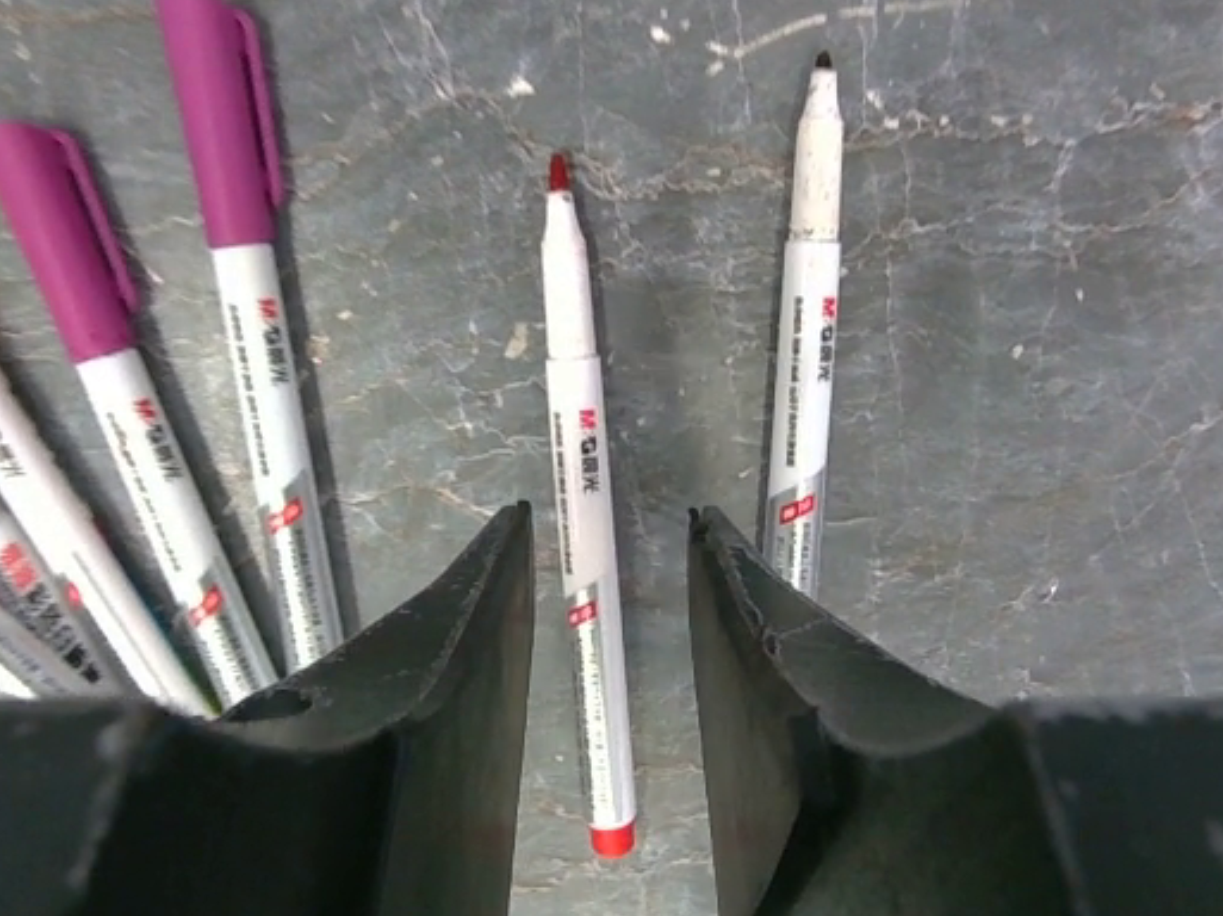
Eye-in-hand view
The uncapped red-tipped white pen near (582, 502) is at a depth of 169 mm.
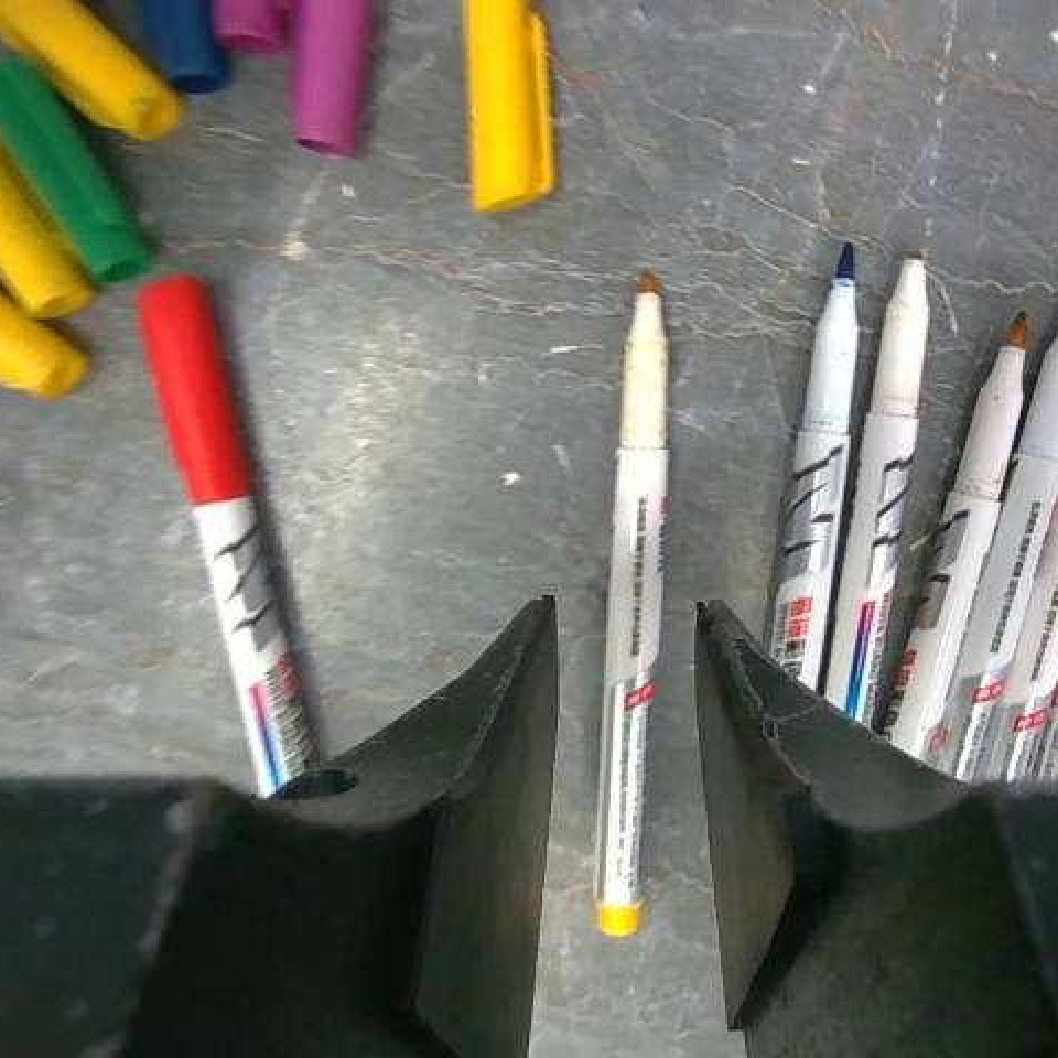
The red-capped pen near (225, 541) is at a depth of 164 mm.
